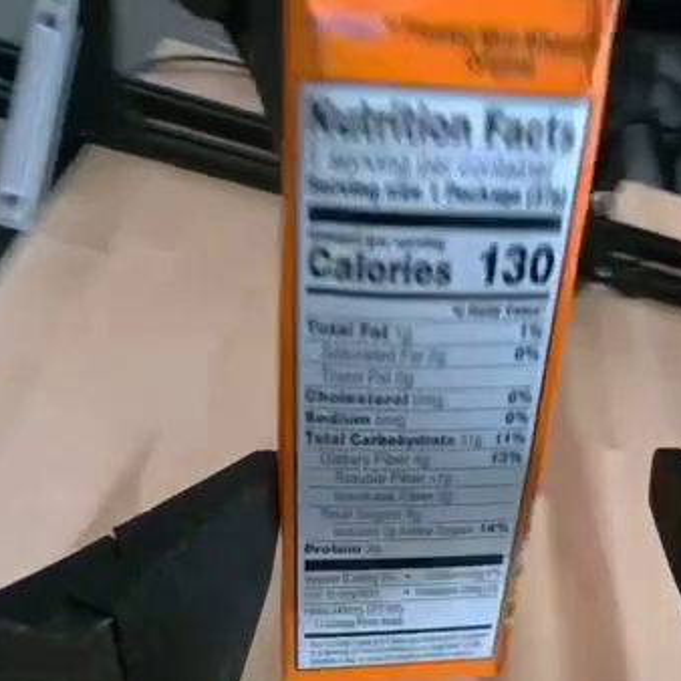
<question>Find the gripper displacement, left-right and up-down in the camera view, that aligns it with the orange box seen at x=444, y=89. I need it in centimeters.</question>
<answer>Move 1 cm to the left and 6 cm up to align with the orange box.</answer>
